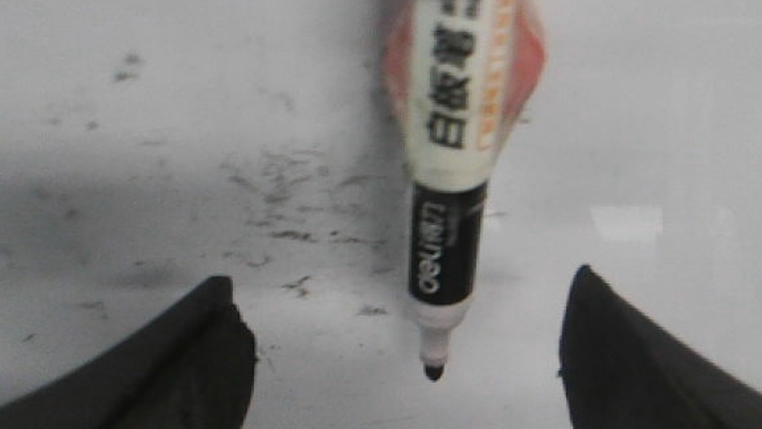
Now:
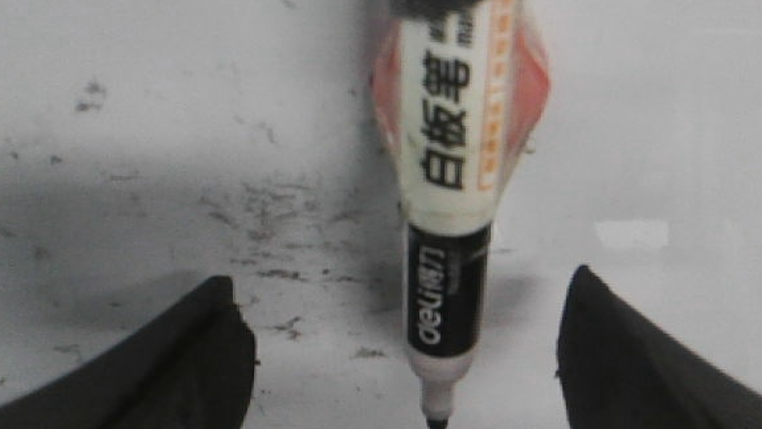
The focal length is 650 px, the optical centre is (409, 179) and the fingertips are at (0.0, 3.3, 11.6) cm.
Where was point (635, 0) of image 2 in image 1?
out of view
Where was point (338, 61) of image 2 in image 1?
[354, 36]
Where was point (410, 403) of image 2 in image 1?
[410, 357]
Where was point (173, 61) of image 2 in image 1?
[205, 35]
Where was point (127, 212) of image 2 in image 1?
[155, 176]
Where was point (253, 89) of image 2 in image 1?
[275, 61]
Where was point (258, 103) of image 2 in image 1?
[279, 75]
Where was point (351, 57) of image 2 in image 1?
[366, 32]
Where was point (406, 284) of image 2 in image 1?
[409, 239]
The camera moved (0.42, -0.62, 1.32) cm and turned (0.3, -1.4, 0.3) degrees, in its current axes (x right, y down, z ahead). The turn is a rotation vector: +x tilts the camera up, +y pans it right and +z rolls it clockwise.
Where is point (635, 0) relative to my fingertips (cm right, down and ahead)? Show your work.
Match in image 1: out of view, so can't triangulate
Depth ≈ 10.8 cm
Right of the camera = (x − centre x) × depth ÷ focal length = (635 − 409) × 10.8 ÷ 650 = 3.8 cm
Down from the camera = (y − centre y) × depth ÷ focal length = (0 − 179) × 10.8 ÷ 650 = -3.0 cm
From the fingertips = (right, down, depth) − fingertips = (3.8, -3.0, 10.8) − (0.0, 3.3, 11.6) = (3.8, -6.3, -0.8) cm
If I closed now, would that point be between the fingertips? no
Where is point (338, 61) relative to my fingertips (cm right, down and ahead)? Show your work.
Match in image 1: (354, 36)
Lens distortion: small
Corrected for the turn = (354, 36) rotated by (-0.3, 1.4, -0.3) degrees = (369, 40)
Shift in x = 369 − 338 = 31 px
Pixels from centre = 369 − 409 = -40 px
Depth = (focal length × move right − pixels from centre × move ahead) ÷ shift = (650 × 0.42 − (-40) × 1.32) ÷ 31 = (273 − (-52.8)) ÷ 31 = 325.8 ÷ 31 = 10.5 cm
Right of the camera = (x − centre x) × depth ÷ focal length = (338 − 409) × 10.5 ÷ 650 = -1.1 cm
Down from the camera = (y − centre y) × depth ÷ focal length = (61 − 179) × 10.5 ÷ 650 = -1.9 cm
From the fingertips = (right, down, depth) − fingertips = (-1.1, -1.9, 10.5) − (0.0, 3.3, 11.6) = (-1.1, -5.2, -1.1) cm
If I closed now, would that point be between the fingertips? no
